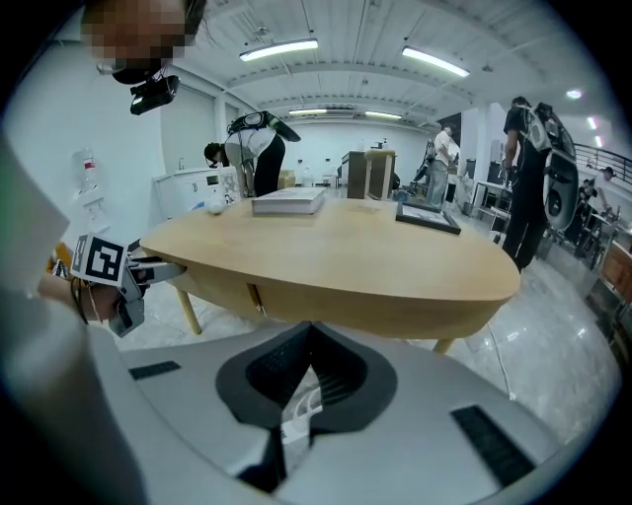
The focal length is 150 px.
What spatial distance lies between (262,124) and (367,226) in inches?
60.45

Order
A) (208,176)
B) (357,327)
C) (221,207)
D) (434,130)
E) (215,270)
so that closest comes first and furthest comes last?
(215,270)
(357,327)
(221,207)
(208,176)
(434,130)

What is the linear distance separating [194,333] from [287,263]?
704 mm

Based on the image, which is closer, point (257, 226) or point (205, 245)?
point (205, 245)

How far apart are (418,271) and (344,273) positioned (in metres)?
0.092

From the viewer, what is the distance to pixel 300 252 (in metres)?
0.203

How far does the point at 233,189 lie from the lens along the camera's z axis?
0.532 m

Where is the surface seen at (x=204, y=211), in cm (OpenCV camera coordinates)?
(-40.4, -13.7, 47.2)

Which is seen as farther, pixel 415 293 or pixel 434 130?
pixel 434 130

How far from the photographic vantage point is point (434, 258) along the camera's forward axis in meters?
0.180

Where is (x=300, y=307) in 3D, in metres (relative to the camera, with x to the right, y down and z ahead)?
(-0.020, 0.088, 0.214)

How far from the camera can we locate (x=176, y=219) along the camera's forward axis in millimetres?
416

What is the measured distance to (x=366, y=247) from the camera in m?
0.214

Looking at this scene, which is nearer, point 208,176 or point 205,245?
point 205,245

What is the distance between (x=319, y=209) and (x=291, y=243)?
0.689ft

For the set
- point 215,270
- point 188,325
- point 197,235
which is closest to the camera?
point 215,270

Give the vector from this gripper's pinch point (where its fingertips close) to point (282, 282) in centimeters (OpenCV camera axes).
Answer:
(-2.6, -1.8, 4.5)

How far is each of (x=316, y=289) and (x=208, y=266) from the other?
0.485 ft

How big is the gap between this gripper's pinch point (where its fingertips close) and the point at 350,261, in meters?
0.097

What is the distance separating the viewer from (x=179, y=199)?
1.525m

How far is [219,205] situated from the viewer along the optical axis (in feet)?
1.308

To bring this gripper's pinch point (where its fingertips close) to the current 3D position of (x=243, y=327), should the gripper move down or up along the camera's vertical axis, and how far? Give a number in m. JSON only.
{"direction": "down", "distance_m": 0.290}

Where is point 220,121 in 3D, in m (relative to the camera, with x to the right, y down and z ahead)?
(-2.138, -2.912, 2.450)

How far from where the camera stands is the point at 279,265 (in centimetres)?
17.5

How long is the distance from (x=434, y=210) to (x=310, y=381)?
690 millimetres

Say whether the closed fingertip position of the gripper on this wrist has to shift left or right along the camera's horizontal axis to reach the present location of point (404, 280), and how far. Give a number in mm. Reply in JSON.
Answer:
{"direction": "right", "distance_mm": 104}

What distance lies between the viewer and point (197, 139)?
2167 mm
